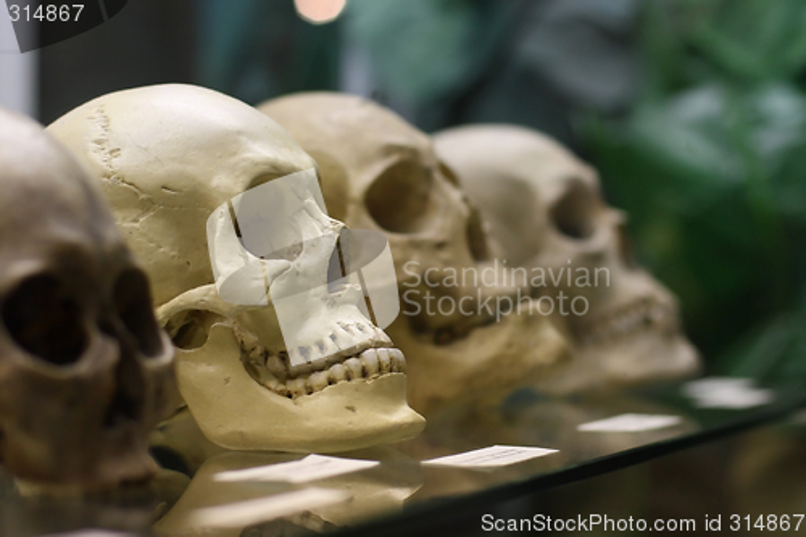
Tell me the distance from the viewpoint to the human skull at pixel (240, 324).
A) 299.4 centimetres
B) 62.1 centimetres
C) 177.2 centimetres
D) 104.9 centimetres
B)
How long is the human skull at pixel (240, 324), measured along its longest visible side?
A) 27.9 centimetres
B) 19.3 centimetres
C) 40.2 centimetres
B)
